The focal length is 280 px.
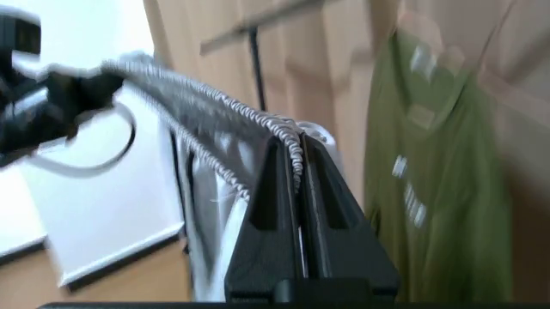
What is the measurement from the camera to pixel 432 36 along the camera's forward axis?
47.1 centimetres

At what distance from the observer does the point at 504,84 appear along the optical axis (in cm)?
43.3

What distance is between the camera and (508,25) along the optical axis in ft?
1.34

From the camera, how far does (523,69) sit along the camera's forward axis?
41.6cm

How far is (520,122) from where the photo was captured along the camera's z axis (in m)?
0.43

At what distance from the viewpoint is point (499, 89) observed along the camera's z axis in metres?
0.44

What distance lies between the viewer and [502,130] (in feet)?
1.49
